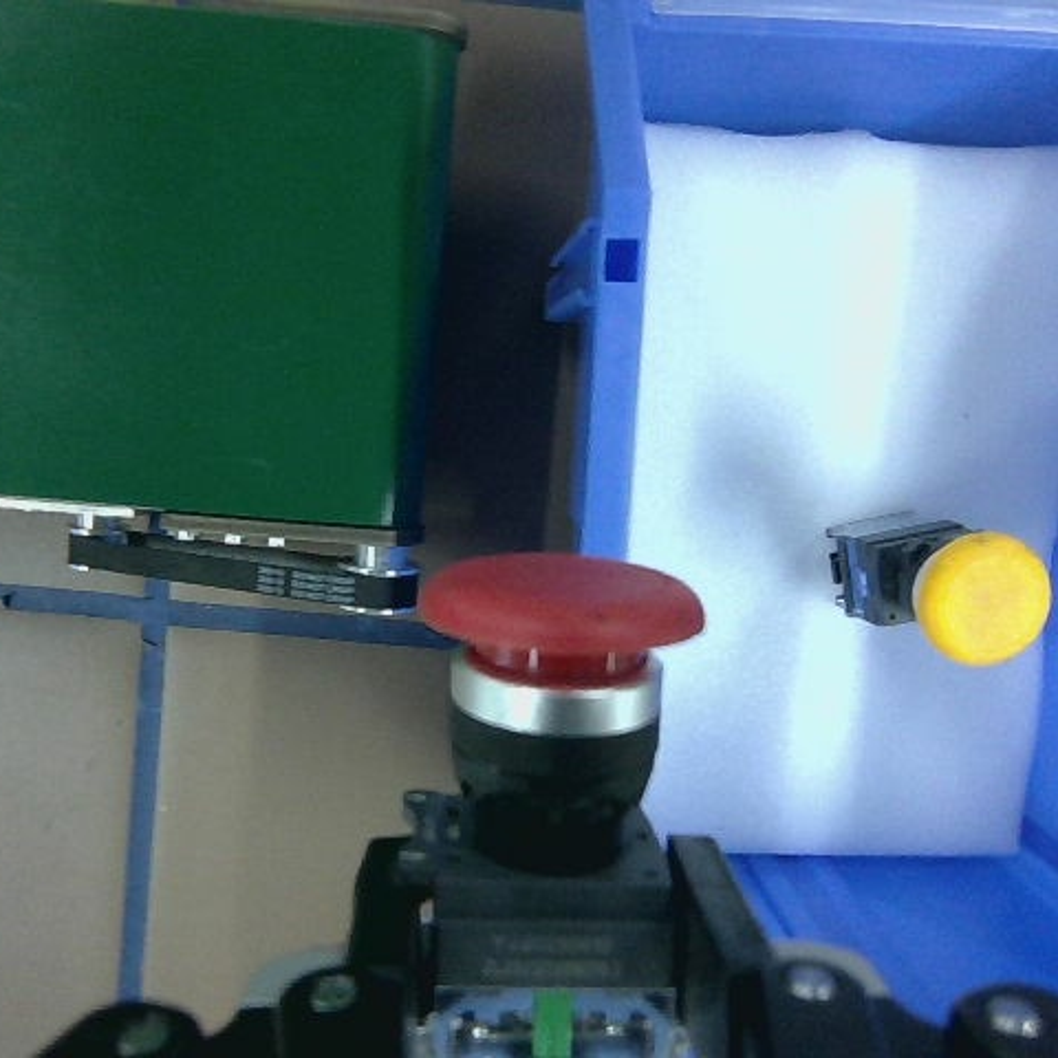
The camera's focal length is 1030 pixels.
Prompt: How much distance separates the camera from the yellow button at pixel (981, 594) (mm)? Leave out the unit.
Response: 288

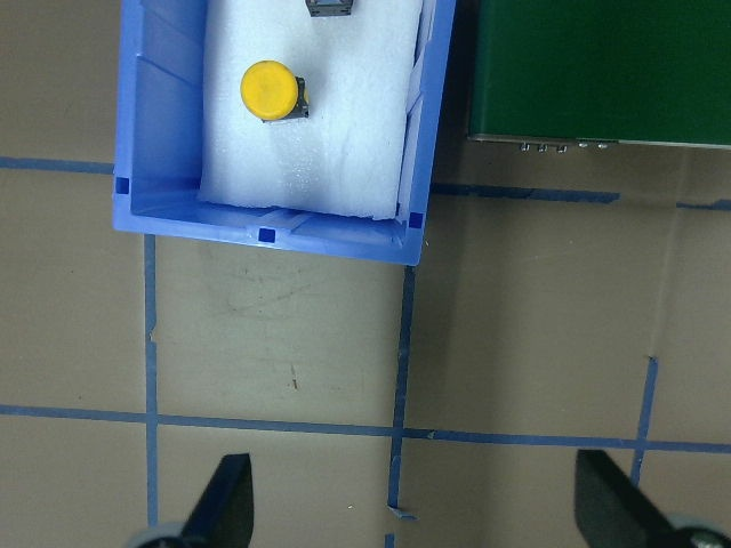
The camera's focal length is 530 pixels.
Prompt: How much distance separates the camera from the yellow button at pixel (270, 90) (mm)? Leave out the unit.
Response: 355

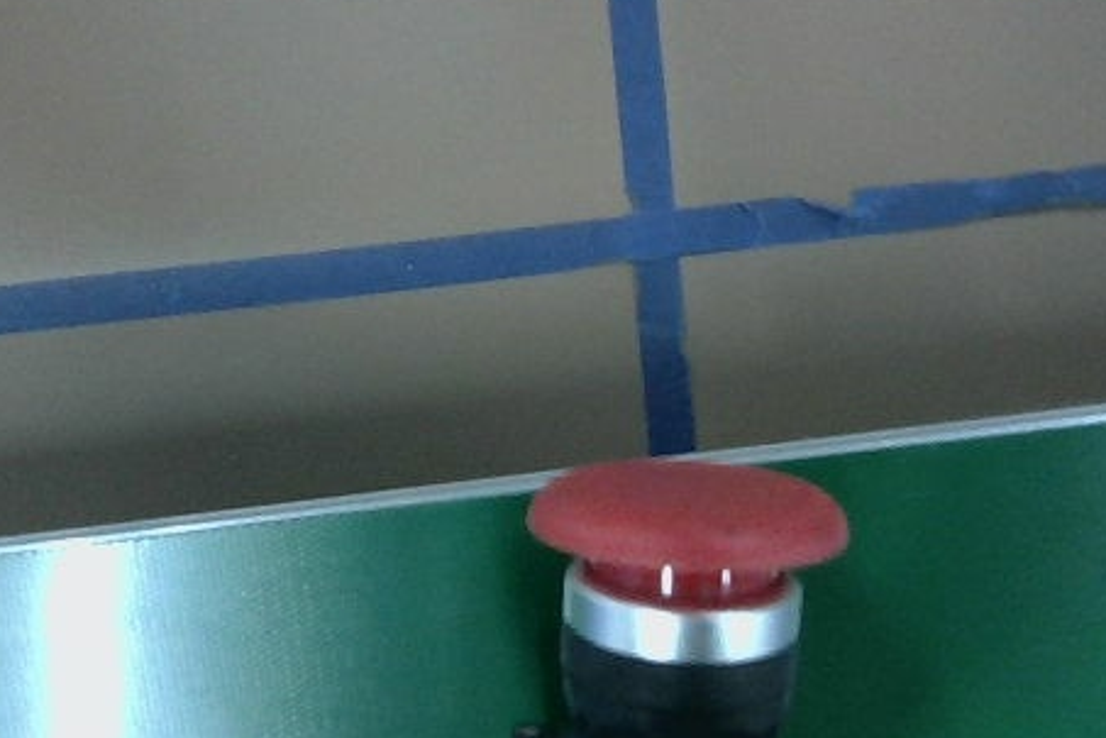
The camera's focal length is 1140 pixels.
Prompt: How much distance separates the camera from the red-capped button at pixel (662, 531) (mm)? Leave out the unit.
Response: 145

